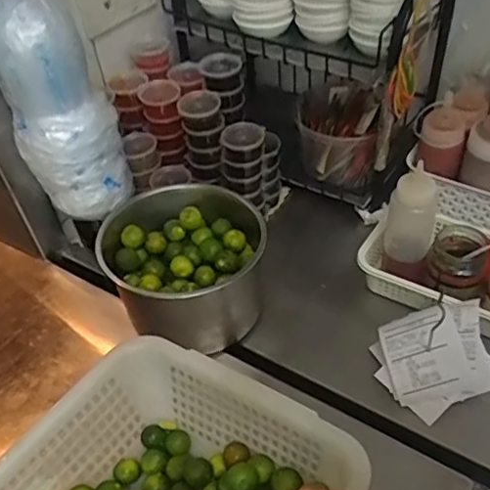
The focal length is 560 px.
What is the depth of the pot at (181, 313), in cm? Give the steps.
Endpoints: (94, 247), (266, 247)
Real size ≈ 19.7 cm
Size in pixels = 266 - 94 = 172 px
Depth = focal length × real size / size in pixels = 560 × 19.7 / 172 = 64.1 cm
